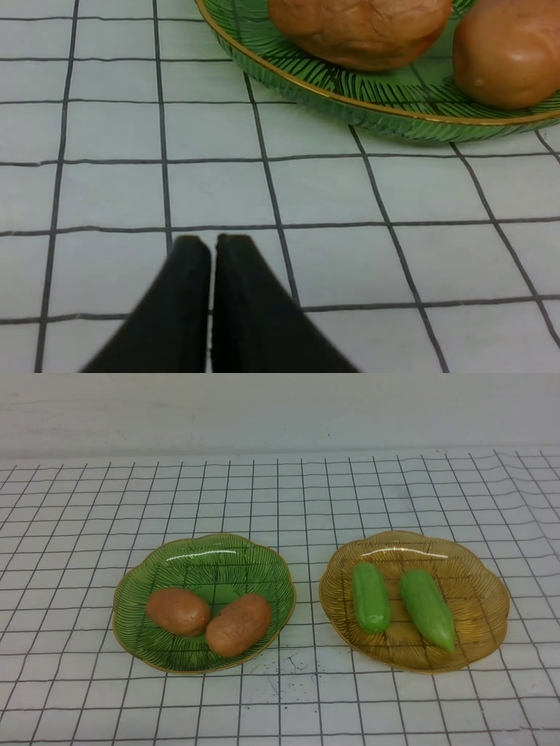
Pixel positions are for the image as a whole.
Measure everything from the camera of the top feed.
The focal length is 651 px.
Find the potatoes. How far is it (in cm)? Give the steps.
Position in the image: (361, 4)
Edges: (267, 8), (452, 8)
Span in the image = 452 − 267 = 185 px
Physical span ≈ 9.2 cm
Depth = focal length × physical span / span in the image = 651 × 9.2 / 185 = 32.4 cm
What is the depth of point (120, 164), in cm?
30.1
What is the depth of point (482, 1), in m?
0.328
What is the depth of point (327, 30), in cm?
33.3
